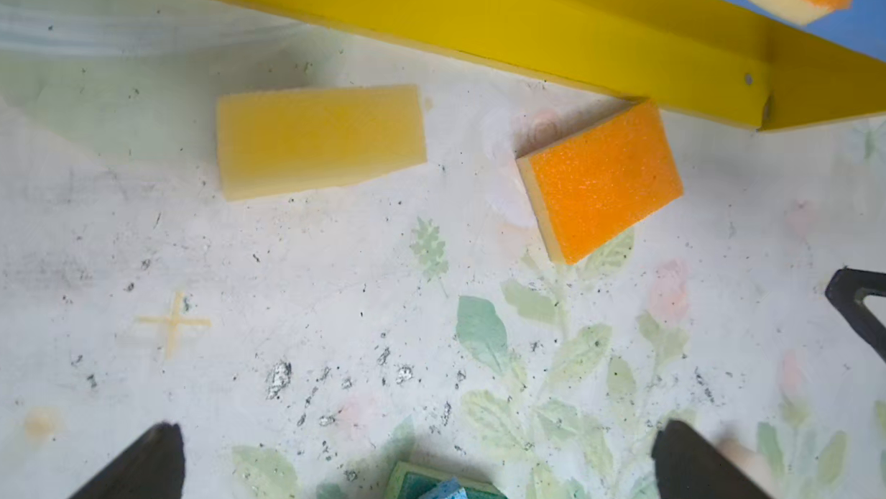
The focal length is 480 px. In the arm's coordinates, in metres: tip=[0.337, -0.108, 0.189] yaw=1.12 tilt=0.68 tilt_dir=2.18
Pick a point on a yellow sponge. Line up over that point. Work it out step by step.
Yellow sponge: at (320, 140)
Going straight down, the gripper lands at: (293, 321)
Gap right in the image ≈ -0.008 m, after correcting for the viewing angle (in raw pixels, the point is right of the landing spot)
Gap up in the image ≈ 0.071 m
Image right, in the arm's axes = (cos(yaw), sin(yaw)) = (cos(1.12), sin(1.12)) = (0.436, 0.900)
Image up, in the arm's axes = (-sin(yaw), cos(yaw)) = (-0.900, 0.436)
Move = gap right × image right + gap up × image up = -0.008 × (0.436, 0.900) + 0.071 × (-0.900, 0.436) = (-0.067, 0.024) m
New position = tip + move = (0.337, -0.108) + (-0.067, 0.024) = (0.270, -0.084) m
Distance to move = √((-0.067)² + 0.024²) = 0.071 m
Lined up already (within 0.02 m)? 0.071 ≥ 0.02, so no
